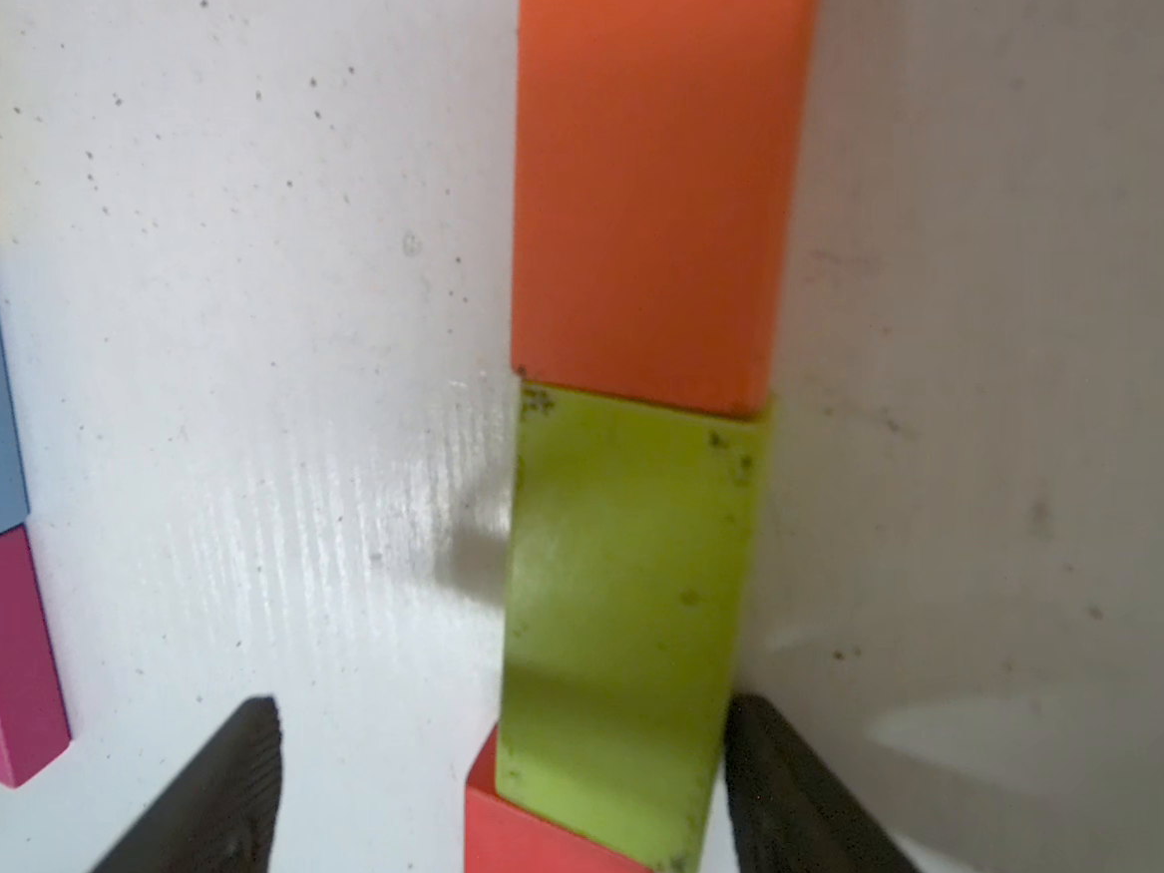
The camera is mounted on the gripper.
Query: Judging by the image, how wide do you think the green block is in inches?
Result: around 1.2 inches
